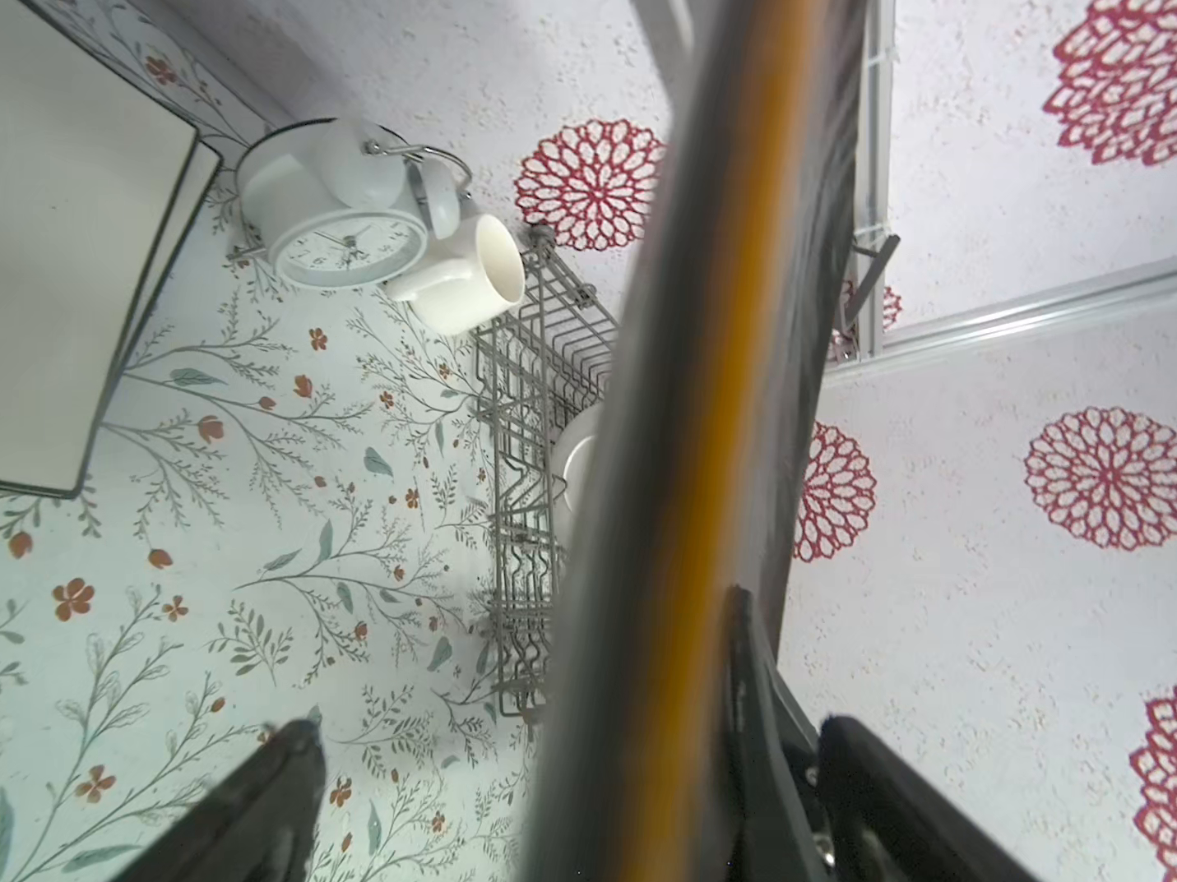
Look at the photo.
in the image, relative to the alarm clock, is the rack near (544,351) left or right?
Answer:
right
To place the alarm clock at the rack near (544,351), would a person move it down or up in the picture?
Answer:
down
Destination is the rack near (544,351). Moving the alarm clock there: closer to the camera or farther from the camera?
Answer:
farther
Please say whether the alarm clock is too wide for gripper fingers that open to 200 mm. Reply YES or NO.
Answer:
NO
